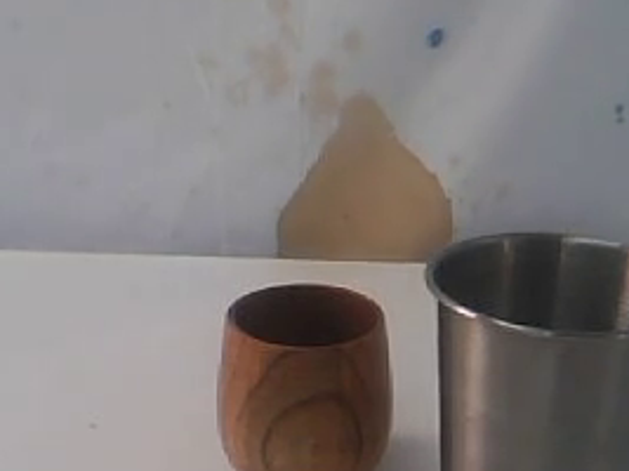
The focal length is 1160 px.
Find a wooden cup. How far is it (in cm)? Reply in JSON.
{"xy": [302, 399], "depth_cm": 46.0}
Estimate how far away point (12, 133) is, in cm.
77.4
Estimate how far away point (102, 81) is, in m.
0.751
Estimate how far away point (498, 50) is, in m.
0.714
